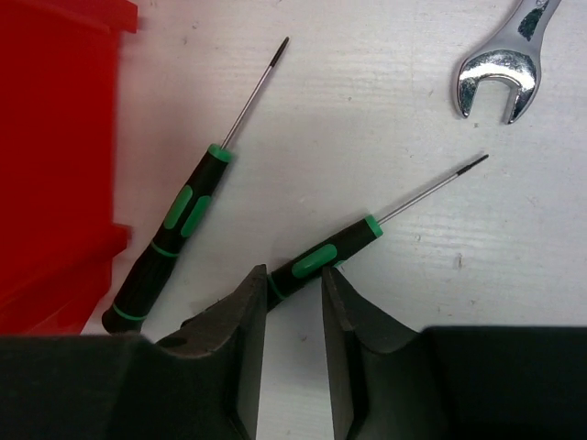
Relative to the jaws, the side-to-side position of the wrench near x=500, y=64 is 77 millimetres right.
Relative to the jaws, the side-to-side position of the screwdriver near x=320, y=252 is 11 millimetres right.
Along the tool axis, the wrench near x=500, y=64 sits beyond the tool tip by 48 millimetres.
The image puts the screwdriver near x=320, y=252 at a depth of 150 millimetres.
